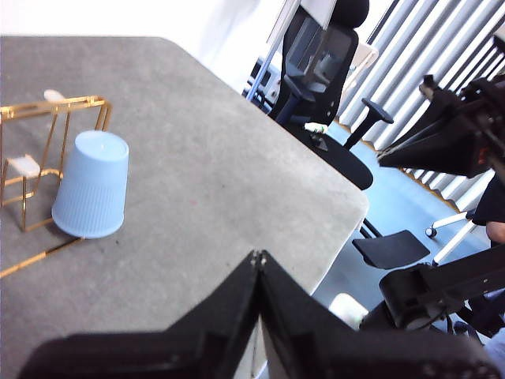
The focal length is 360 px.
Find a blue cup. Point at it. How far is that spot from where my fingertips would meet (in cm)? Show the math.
Where the fingertips would meet: at (261, 276), depth ≈ 12.3 cm
Blue cup: at (88, 207), depth ≈ 40.6 cm
Forward = object depth − fingertip depth = 40.6 − 12.3 = 28.3 cm
Right of the fingertips ≈ -19.3 cm
Down from the fingertips ≈ -1.0 cm
Total distance = √(forward² + right² + down²) = √(28.3² + (-19.3)² + (-1.0)²) = 34.3 cm
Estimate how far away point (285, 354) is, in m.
0.080
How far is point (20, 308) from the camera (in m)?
0.382
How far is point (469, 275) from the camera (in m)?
0.491
